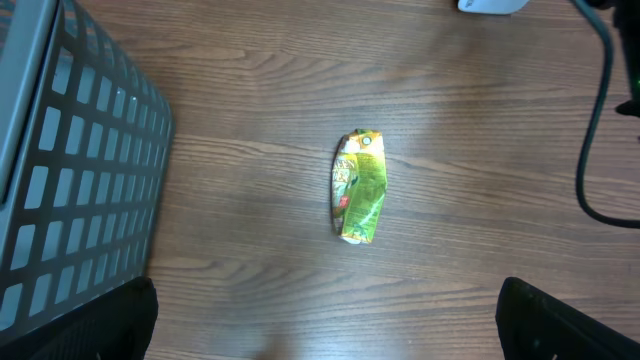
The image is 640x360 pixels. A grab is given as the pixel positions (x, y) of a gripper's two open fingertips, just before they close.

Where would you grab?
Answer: [[325, 191], [388, 215]]

